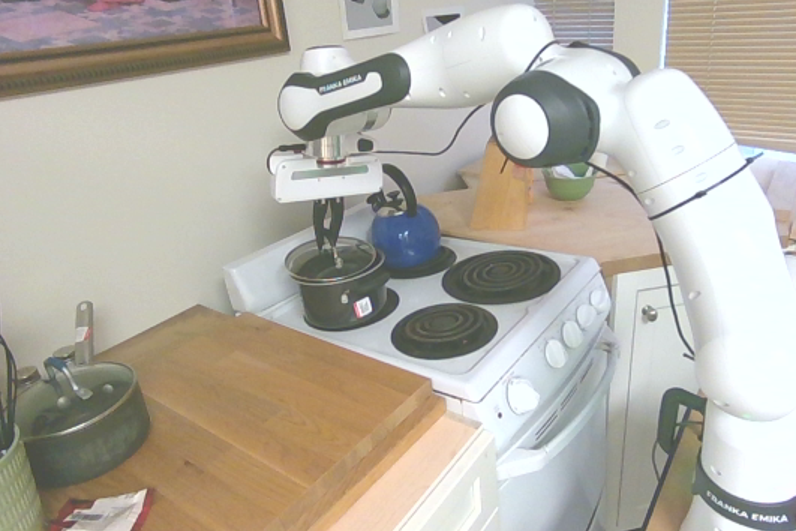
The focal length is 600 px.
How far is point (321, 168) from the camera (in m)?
1.037
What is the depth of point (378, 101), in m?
0.780
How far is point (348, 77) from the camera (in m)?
0.795
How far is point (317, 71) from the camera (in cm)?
95.5
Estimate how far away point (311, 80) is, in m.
0.840
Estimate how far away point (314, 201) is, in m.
1.057
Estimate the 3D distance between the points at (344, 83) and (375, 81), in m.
0.053
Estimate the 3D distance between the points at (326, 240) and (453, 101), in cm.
43.0
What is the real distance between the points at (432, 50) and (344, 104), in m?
0.147
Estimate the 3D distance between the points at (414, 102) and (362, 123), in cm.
16.7
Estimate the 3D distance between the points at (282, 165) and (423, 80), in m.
0.351
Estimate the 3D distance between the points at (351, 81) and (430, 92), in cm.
11.2
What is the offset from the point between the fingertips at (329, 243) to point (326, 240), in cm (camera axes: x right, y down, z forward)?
-0.2, -0.5, -1.7
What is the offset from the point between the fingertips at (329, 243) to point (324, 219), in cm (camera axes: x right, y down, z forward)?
-0.2, -4.2, -3.3
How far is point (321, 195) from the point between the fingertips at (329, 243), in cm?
10.2
